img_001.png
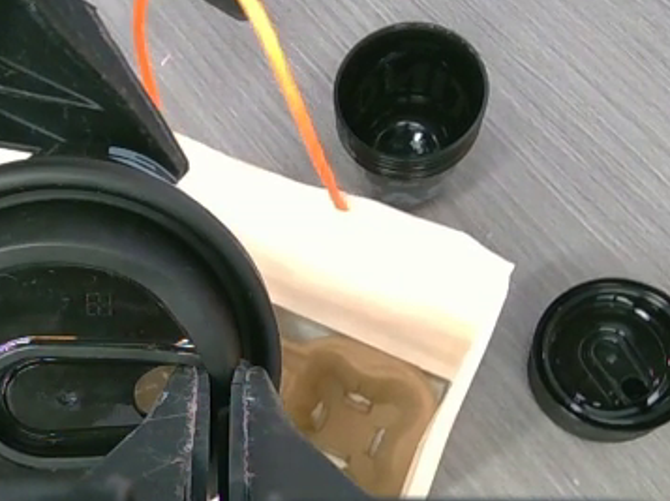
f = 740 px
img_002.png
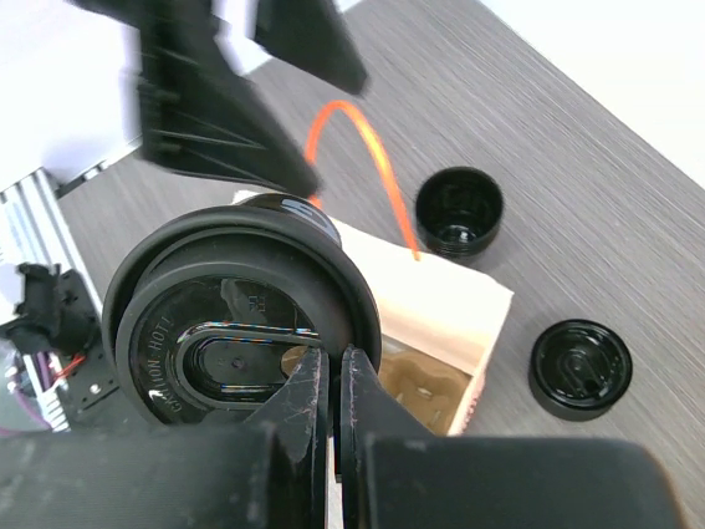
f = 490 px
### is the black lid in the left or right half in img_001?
Right

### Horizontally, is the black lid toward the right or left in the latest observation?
Right

